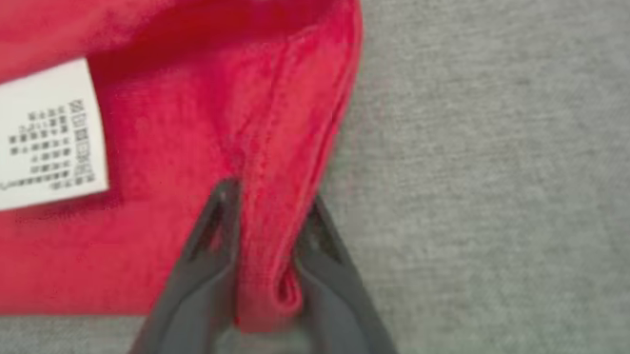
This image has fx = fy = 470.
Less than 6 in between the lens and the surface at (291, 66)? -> Yes.
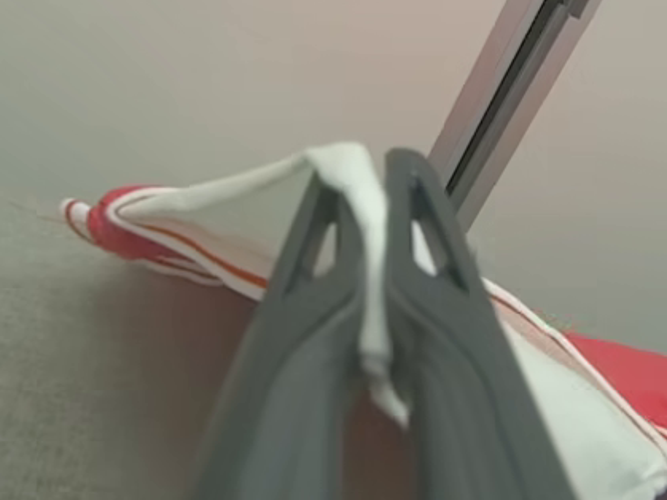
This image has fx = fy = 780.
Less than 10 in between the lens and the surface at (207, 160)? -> No.
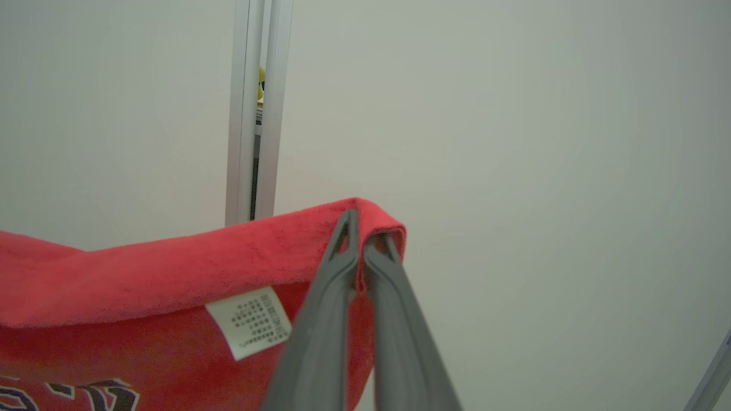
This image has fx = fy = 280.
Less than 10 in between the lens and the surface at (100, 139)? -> No.
